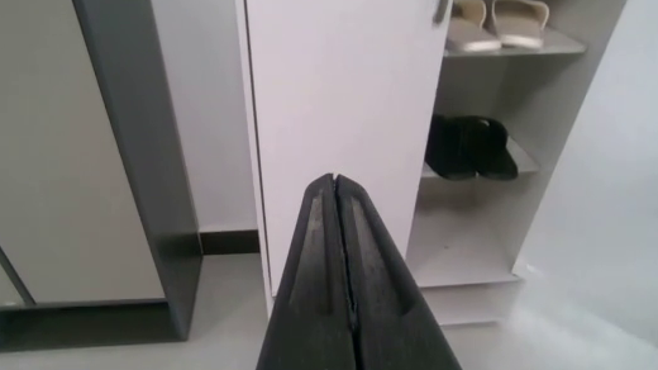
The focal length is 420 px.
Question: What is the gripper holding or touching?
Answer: The gripper doesn't appear to be holding or touching anything.

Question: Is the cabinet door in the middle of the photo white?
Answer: Yes, the door in the middle is white.

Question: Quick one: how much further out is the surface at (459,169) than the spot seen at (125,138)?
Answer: 12.1 centimeters.

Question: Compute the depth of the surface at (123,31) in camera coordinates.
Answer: 53.4 centimeters.

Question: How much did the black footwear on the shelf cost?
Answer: Can't tell from the photo.

